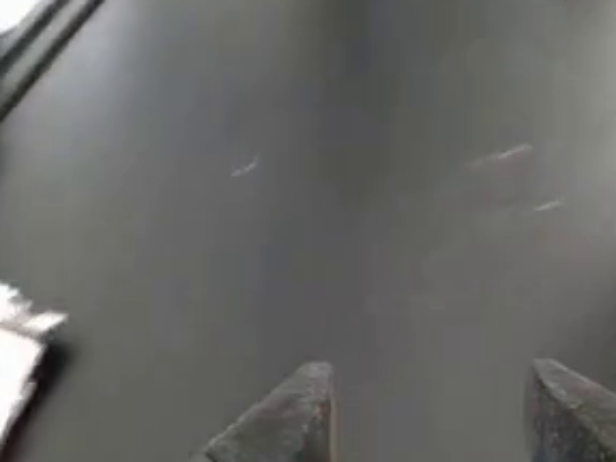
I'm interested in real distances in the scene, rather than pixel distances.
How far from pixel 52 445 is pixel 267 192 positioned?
3.77 inches

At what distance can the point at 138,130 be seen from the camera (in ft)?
0.79

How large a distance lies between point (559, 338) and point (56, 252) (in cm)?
14.9

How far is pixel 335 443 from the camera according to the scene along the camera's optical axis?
176mm

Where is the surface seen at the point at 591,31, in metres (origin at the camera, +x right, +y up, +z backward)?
(0.106, 0.075, -0.260)

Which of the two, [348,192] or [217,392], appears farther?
[348,192]

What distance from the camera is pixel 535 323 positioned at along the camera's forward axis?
0.19 metres

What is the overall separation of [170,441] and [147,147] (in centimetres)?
10.1

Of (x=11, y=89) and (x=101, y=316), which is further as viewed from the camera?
(x=11, y=89)

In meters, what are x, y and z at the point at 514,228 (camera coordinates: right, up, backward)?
(0.064, 0.001, -0.211)

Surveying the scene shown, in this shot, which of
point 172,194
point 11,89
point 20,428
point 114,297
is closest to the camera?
point 20,428

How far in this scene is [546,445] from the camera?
0.09 m

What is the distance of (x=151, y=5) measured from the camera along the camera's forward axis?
0.28 m

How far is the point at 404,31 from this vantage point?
26.3 cm

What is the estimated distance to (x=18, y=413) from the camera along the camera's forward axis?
18.1 centimetres

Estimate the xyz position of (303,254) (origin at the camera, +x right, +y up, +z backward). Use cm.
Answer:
(-0.1, -0.7, -21.0)

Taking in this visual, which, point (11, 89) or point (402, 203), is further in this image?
point (11, 89)

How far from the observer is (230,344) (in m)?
0.19

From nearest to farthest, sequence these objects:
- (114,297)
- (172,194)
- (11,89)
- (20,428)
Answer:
1. (20,428)
2. (114,297)
3. (172,194)
4. (11,89)

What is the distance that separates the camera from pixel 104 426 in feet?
0.60

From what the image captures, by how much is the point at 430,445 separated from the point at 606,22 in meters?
0.18

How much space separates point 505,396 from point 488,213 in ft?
0.20

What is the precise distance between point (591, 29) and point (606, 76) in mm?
25
